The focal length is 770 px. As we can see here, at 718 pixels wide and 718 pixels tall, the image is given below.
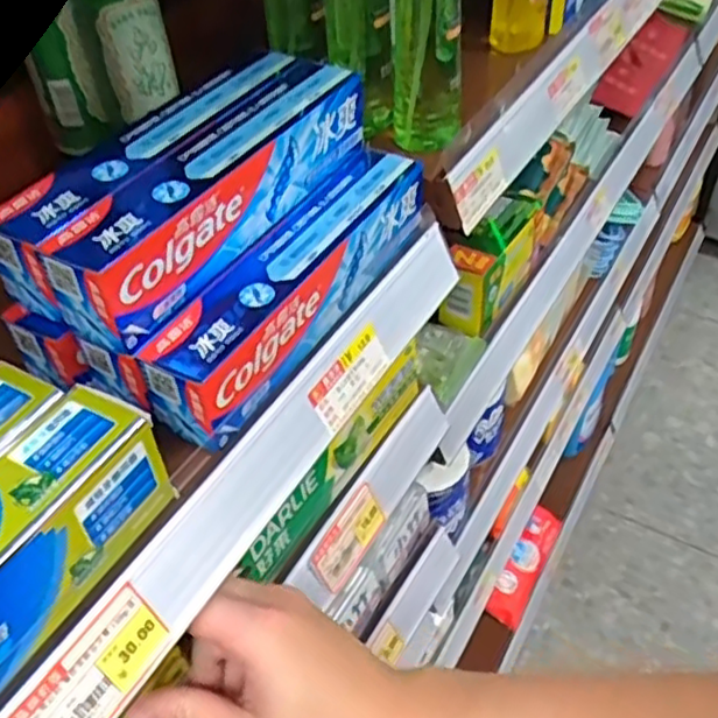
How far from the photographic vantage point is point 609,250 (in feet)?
3.968

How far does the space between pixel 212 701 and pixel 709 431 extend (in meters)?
2.031

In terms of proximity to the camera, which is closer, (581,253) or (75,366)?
(75,366)

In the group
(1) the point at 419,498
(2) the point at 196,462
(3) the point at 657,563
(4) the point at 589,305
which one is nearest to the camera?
(2) the point at 196,462

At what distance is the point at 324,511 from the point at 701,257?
92.68 inches

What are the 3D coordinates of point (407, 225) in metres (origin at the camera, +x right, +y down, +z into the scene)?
(0.029, -0.080, 0.460)

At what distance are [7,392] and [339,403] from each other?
0.167 m

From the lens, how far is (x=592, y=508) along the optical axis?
195.8 cm

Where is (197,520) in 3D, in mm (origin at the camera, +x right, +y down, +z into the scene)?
(-73, 73, 348)

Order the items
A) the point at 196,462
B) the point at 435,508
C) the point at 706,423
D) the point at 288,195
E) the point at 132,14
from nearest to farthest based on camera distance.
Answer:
the point at 196,462, the point at 288,195, the point at 132,14, the point at 435,508, the point at 706,423

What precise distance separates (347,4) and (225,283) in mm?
208

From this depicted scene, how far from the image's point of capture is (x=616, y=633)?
1717 mm

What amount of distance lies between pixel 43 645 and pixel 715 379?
225.9cm

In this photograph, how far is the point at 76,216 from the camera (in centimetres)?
33.9

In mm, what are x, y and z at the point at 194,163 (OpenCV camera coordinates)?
(-79, -93, 366)

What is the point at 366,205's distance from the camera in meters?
0.420

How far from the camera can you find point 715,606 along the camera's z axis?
5.759ft

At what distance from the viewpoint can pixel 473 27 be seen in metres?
0.618

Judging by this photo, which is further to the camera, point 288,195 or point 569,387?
point 569,387

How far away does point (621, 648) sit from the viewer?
1.692 metres

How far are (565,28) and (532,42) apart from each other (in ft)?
0.137

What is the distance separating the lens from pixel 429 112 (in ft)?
1.712

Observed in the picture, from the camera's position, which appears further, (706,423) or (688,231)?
(688,231)
